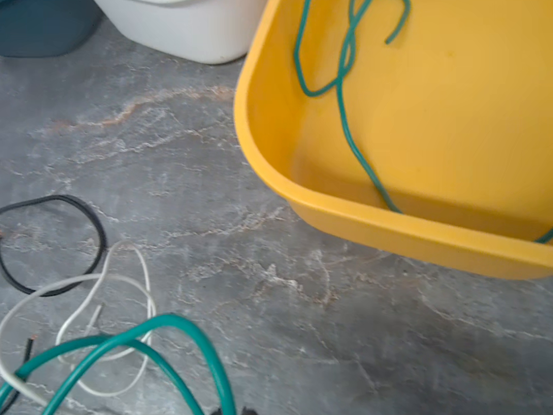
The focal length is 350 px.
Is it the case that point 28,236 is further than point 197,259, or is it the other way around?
point 28,236

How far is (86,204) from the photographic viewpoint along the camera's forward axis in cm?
23.1

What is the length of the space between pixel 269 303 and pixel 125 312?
3.48 inches

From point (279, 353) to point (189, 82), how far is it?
0.606ft

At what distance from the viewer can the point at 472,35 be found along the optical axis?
8.46 inches

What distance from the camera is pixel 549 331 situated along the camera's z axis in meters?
0.159

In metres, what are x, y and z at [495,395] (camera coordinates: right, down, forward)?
(0.090, 0.074, 0.153)

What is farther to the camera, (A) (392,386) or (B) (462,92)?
(B) (462,92)

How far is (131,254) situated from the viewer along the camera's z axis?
0.209 m

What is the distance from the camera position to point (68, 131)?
0.853ft

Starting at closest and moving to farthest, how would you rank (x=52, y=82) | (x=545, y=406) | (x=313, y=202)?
(x=313, y=202) < (x=545, y=406) < (x=52, y=82)

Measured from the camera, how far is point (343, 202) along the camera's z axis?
12.5 centimetres

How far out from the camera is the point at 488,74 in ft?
0.669

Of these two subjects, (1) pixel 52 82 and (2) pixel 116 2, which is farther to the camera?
(1) pixel 52 82

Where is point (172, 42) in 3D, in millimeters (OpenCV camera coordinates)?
(-72, -103, 234)

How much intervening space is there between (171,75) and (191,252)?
0.133 m

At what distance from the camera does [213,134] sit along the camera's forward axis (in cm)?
22.9

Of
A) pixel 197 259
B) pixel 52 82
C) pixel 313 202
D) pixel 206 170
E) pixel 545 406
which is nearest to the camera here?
pixel 313 202

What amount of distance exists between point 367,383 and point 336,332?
0.081ft

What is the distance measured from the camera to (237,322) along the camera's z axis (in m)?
0.182

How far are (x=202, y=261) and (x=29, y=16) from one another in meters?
0.227

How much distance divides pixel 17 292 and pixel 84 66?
18.1cm

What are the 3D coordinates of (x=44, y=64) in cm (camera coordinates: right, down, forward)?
(-21.0, -12.1, 29.6)
